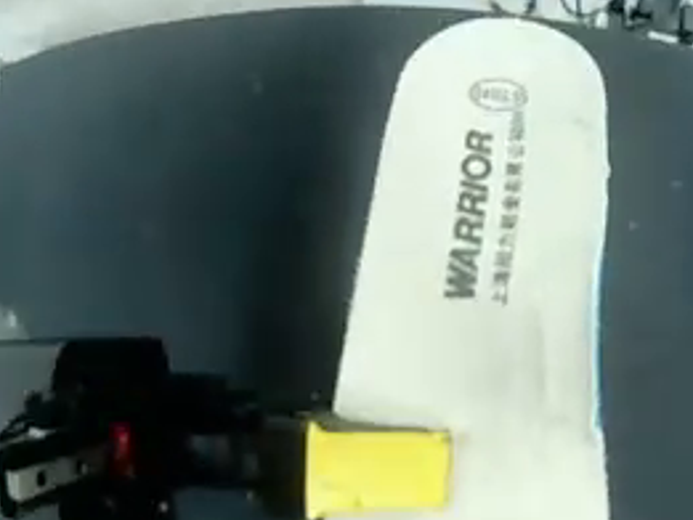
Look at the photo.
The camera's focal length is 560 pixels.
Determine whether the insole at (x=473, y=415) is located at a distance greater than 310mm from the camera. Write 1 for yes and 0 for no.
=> 0
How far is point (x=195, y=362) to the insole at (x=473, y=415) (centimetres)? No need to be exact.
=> Somewhere around 27cm.
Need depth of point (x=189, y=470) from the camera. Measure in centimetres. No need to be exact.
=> Maybe 16cm.
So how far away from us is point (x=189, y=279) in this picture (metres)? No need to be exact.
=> Looks like 0.38m.
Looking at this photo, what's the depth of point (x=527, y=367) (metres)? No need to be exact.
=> It's roughly 0.14m from the lens.
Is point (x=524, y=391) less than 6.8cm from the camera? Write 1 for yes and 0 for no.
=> 0
